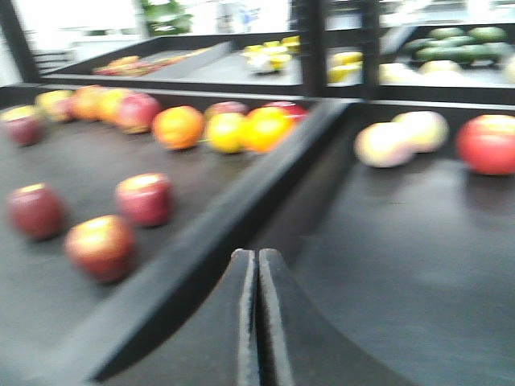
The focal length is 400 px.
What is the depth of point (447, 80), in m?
0.883
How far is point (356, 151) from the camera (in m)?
0.768
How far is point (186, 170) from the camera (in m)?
0.789
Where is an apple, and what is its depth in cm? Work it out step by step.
Pixel: (35, 207)
Edge pixels: (29, 186), (43, 239)
Span in the image = sqrt((43 - 29)^2 + (239 - 186)^2) = 55 px
Real span: about 8.1 cm
Distance from the camera = focal length * real span / span in the image = 400 * 8.1 / 55 = 58.9 cm
